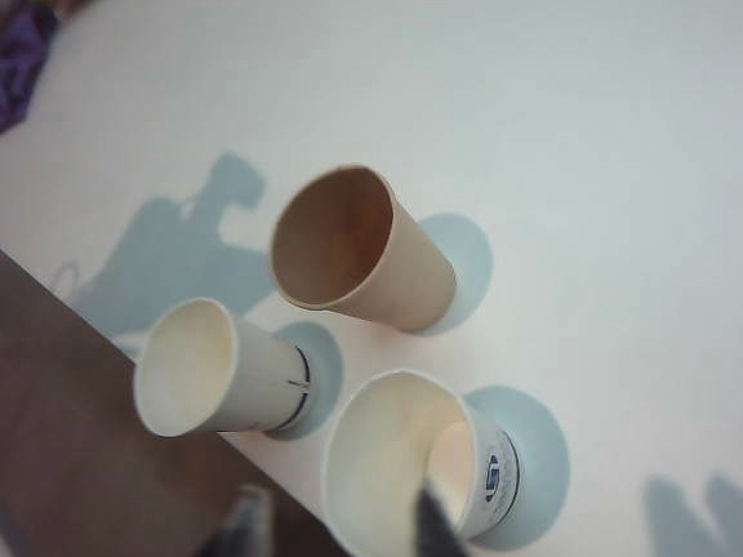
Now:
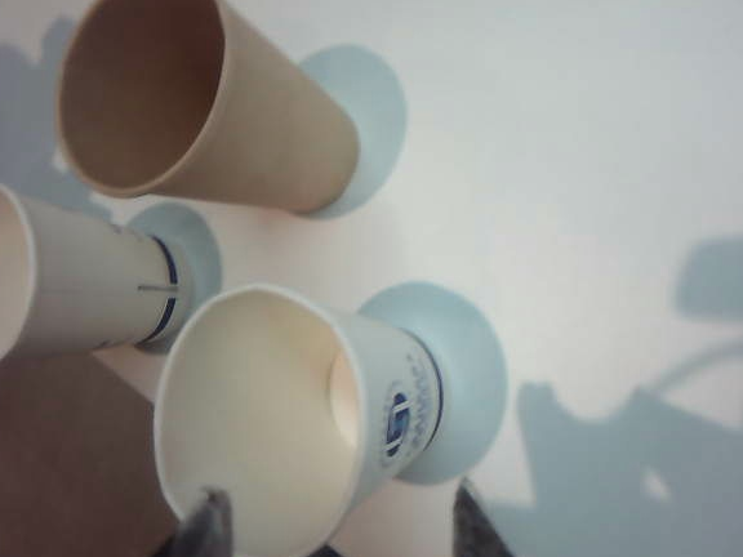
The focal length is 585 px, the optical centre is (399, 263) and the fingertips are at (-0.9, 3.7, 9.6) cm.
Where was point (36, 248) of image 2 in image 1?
[239, 343]
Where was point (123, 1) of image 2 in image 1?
[321, 188]
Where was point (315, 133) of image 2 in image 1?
[432, 273]
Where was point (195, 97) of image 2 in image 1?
[349, 249]
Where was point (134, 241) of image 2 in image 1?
[286, 347]
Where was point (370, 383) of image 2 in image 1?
[479, 438]
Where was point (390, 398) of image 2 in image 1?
[489, 456]
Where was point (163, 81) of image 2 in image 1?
[333, 237]
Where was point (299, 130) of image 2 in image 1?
[424, 271]
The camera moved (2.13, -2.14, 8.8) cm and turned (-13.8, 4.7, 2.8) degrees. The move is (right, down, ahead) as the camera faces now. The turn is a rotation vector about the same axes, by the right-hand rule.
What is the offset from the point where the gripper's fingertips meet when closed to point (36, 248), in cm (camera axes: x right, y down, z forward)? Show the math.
Same point in image 1: (239, 343)
Lens distortion: small
With the camera's turn undone = (239, 343) rotated by (13.8, -4.7, -2.8) degrees = (188, 211)
Shift in x = 188 − 36 = 152 px
Pixels from centre = 188 − 399 = -211 px
Depth = (focal length × move right − pixels from centre × move ahead) / shift = (585 × 2.13 − (-211) × 8.8) / 152 = (1246.05 − (-1856.8)) / 152 = 3102.85 / 152 = 20.4 cm
Right of the camera = (x − centre x) × depth / focal length = (36 − 399) × 20.4 / 585 = -12.7 cm
Down from the camera = (y − centre y) × depth / focal length = (248 − 263) × 20.4 / 585 = -0.5 cm
From the fingertips = (right, down, depth) − fingertips = (-12.7, -0.5, 20.4) − (-0.9, 3.7, 9.6) = (-11.8, -4.2, 10.8) cm
Between the fingers? no
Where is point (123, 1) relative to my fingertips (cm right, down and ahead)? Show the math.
Same point in image 1: (321, 188)
Lens distortion: small
With the camera's turn undone = (321, 188) rotated by (13.8, -4.7, -2.8) degrees = (257, 40)
Shift in x = 257 − 123 = 134 px
Pixels from centre = 257 − 399 = -142 px
Depth = (focal length × move right − pixels from centre × move ahead) / shift = (585 × 2.13 − (-142) × 8.8) / 134 = (1246.05 − (-1249.6)) / 134 = 2495.65 / 134 = 18.6 cm
Right of the camera = (x − centre x) × depth / focal length = (123 − 399) × 18.6 / 585 = -8.8 cm
Down from the camera = (y − centre y) × depth / focal length = (1 − 263) × 18.6 / 585 = -8.3 cm
From the fingertips = (right, down, depth) − fingertips = (-8.8, -8.3, 18.6) − (-0.9, 3.7, 9.6) = (-7.9, -12.0, 9.0) cm
Between the fingers? no
